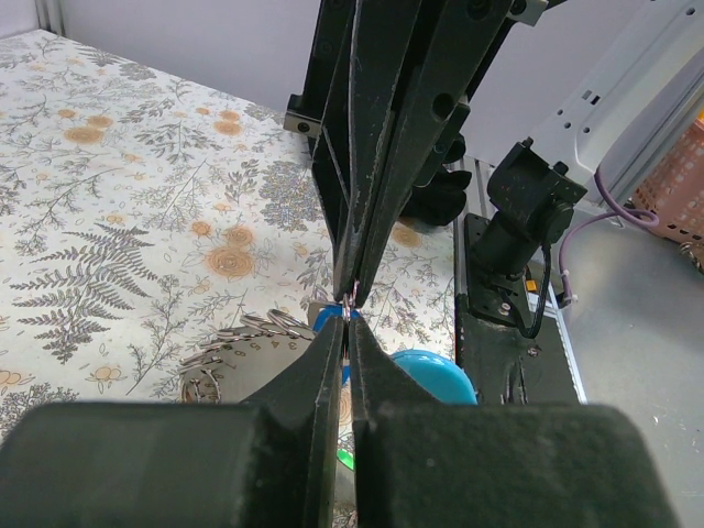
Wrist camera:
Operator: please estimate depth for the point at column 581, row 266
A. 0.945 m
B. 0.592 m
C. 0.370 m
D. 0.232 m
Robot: B. 0.592 m
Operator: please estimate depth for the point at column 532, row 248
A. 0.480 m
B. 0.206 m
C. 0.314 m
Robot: A. 0.480 m
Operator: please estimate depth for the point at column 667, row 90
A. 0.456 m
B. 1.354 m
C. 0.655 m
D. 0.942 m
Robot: C. 0.655 m
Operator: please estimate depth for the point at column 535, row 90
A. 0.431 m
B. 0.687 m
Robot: B. 0.687 m
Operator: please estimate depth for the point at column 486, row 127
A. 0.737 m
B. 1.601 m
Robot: A. 0.737 m
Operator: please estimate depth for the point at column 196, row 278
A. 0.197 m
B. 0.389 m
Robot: B. 0.389 m
